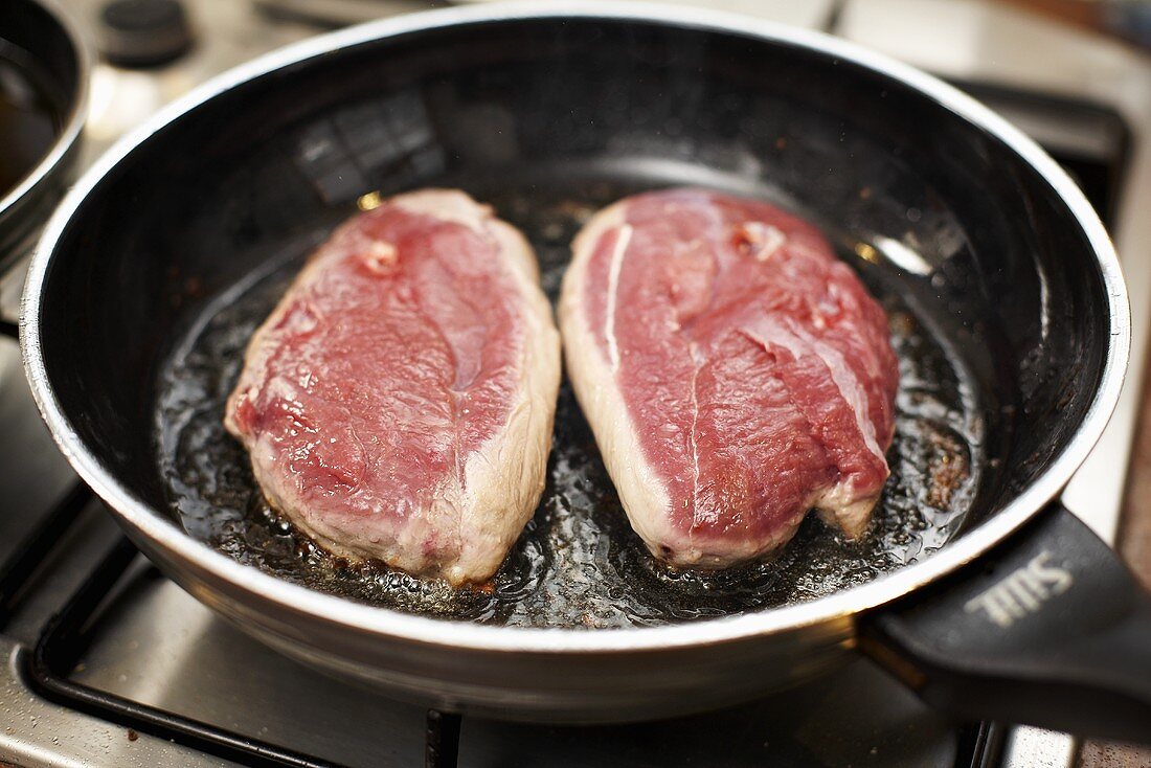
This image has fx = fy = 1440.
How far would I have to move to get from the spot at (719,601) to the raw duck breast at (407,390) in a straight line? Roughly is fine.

That's roughly 9 cm.

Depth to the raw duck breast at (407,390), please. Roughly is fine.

Its depth is about 36 cm.

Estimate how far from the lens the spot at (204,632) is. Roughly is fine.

Roughly 34 cm.

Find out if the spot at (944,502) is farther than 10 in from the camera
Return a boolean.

True

